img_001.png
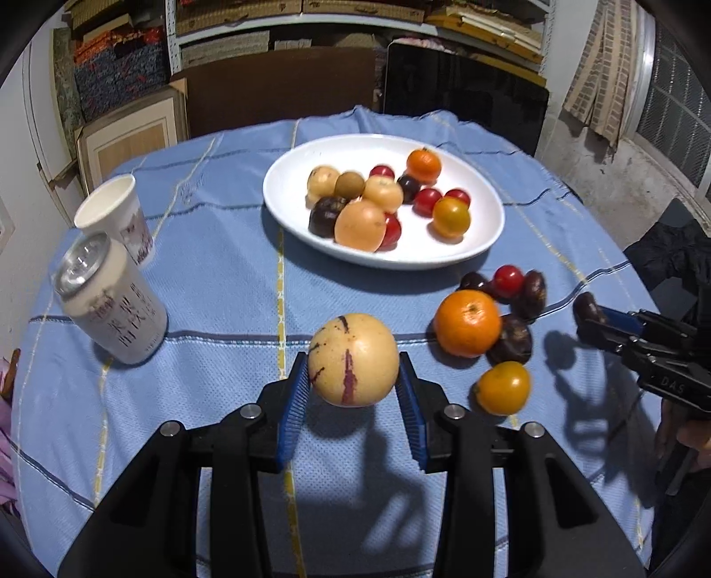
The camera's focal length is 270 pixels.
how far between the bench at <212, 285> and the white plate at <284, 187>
My estimate is 5 inches.

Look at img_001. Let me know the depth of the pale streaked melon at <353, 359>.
Somewhere near 4 inches.

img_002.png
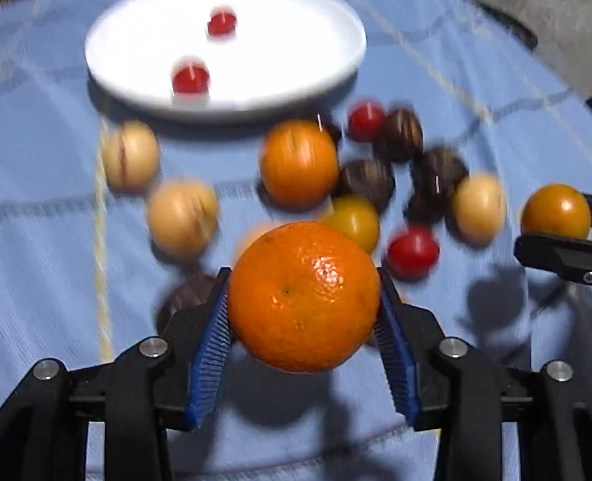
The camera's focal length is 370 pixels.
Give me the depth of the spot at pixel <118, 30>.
About 11 inches from the camera.

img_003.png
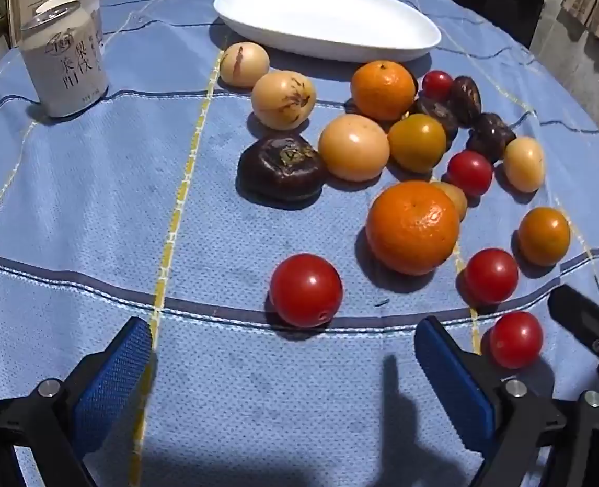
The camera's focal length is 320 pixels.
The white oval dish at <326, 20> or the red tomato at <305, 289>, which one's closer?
The red tomato, I think.

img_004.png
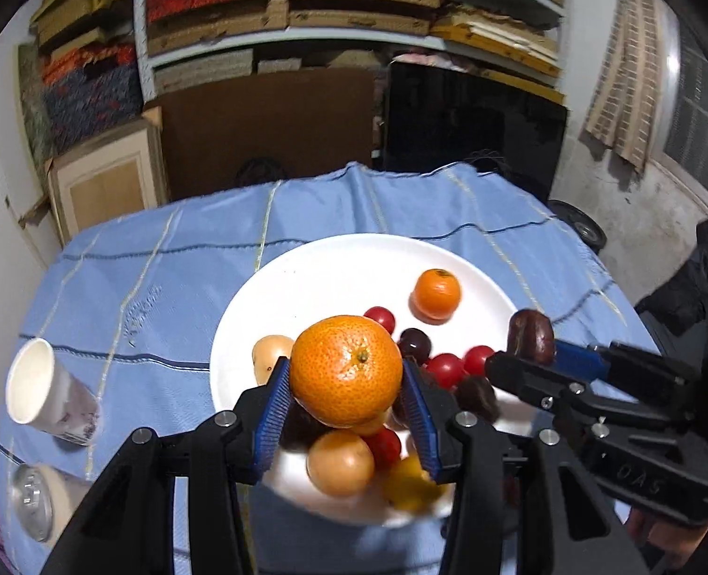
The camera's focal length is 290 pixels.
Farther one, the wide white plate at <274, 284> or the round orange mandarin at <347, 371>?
The wide white plate is more distant.

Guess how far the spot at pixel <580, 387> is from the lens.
Depth: 3 inches.

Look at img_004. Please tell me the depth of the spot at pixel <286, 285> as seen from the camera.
About 10 inches.

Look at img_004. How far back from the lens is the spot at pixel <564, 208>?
Approximately 44 inches.

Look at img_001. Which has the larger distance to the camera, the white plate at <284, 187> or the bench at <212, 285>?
The white plate.

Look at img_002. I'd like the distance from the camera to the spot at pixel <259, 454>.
Maybe 6 inches.

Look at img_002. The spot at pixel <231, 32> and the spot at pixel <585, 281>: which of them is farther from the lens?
That's the spot at pixel <231, 32>.

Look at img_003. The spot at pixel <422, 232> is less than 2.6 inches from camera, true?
No

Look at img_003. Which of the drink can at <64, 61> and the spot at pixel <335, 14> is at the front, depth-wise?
The drink can at <64, 61> is nearer the lens.

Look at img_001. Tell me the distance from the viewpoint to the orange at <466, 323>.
About 6 inches.

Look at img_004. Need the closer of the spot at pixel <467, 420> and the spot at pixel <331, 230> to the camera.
The closer one is the spot at pixel <467, 420>.

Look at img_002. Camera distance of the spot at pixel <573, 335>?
The depth is 8 inches.

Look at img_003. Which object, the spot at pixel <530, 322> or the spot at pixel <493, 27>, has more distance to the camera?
My answer is the spot at pixel <493, 27>.

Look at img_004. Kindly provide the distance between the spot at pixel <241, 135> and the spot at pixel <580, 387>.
About 46 inches apart.

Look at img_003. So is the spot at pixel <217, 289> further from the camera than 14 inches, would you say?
No

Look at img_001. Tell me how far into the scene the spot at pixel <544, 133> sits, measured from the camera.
Around 45 inches.

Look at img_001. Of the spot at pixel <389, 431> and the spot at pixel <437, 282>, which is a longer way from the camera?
That would be the spot at pixel <437, 282>.

